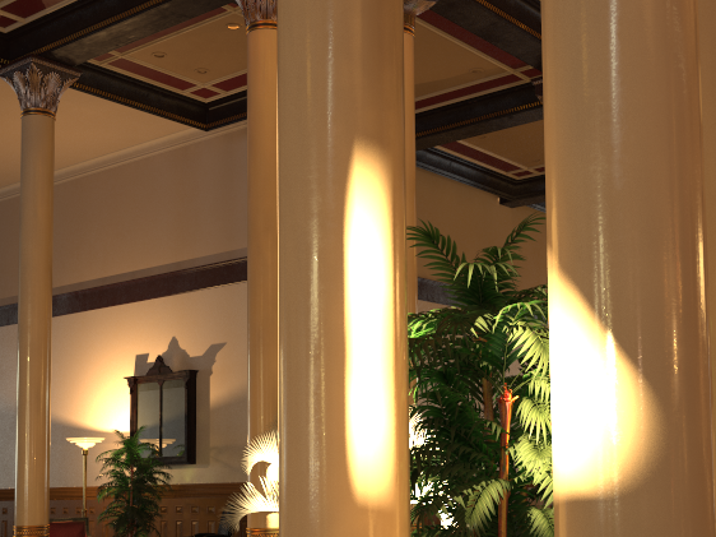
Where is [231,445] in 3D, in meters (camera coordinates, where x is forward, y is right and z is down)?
(14.66, -1.65, 2.37)

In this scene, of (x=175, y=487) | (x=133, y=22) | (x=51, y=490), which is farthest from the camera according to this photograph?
(x=51, y=490)

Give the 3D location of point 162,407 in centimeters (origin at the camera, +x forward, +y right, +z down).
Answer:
(1549, -271, 196)

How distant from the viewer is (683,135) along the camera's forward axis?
2.41 m

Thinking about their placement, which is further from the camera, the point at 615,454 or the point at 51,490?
the point at 51,490

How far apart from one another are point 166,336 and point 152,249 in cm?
133

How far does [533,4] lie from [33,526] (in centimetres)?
744

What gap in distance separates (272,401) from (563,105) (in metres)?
7.27

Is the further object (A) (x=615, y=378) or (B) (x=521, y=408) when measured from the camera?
(B) (x=521, y=408)

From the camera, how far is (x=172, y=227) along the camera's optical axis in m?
16.0

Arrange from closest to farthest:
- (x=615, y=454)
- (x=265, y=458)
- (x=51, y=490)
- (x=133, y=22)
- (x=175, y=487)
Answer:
(x=615, y=454) → (x=265, y=458) → (x=133, y=22) → (x=175, y=487) → (x=51, y=490)

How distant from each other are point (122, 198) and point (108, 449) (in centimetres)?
374

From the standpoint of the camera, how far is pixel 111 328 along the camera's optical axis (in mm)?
16547

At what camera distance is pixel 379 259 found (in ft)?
9.50

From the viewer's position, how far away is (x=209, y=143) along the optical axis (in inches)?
619

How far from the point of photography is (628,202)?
2364 millimetres

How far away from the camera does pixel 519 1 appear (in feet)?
38.2

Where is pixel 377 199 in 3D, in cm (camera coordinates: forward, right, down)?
(292, 5, -18)

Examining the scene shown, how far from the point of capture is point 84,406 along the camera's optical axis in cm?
1671

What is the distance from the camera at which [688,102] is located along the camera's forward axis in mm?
2445

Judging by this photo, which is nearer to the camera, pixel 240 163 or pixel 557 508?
pixel 557 508

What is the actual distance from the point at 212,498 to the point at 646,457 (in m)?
13.0

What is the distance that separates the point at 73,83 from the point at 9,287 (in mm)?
6254
